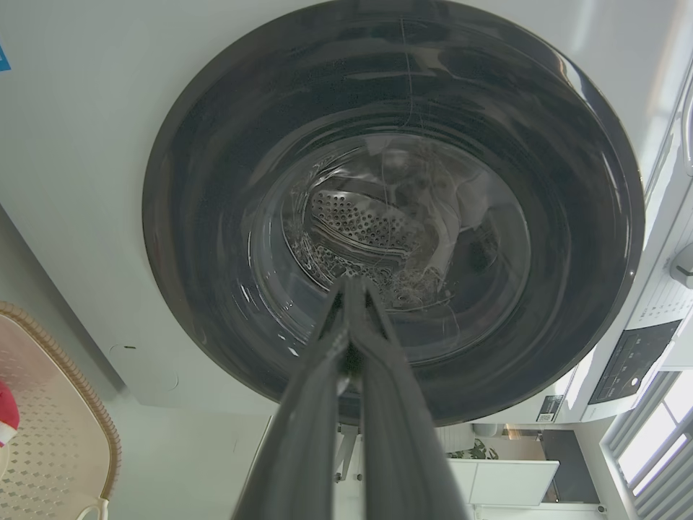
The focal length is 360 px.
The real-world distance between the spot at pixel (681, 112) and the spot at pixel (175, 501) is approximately 952 mm.
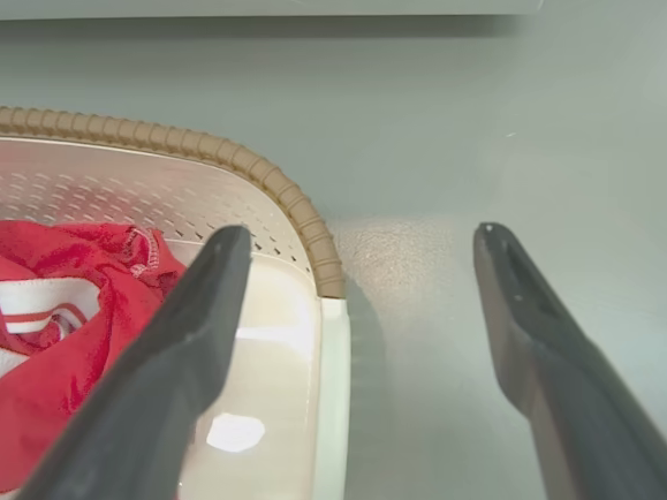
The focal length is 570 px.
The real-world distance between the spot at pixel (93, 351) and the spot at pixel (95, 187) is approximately 71 mm.
